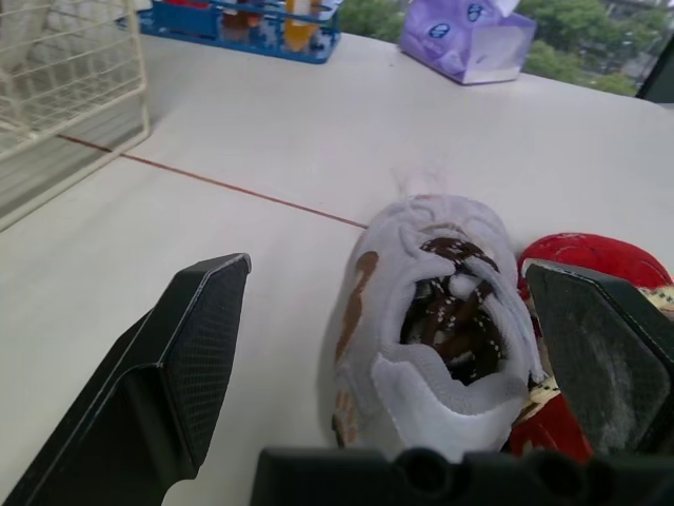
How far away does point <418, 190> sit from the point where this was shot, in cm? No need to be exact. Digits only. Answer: 25
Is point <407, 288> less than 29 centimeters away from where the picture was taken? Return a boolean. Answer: True
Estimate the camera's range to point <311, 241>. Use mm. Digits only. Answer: 210
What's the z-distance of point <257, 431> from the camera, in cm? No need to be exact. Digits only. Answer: 14
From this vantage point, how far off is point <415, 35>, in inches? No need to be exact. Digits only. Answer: 17
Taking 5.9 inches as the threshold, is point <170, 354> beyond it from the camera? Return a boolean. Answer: False
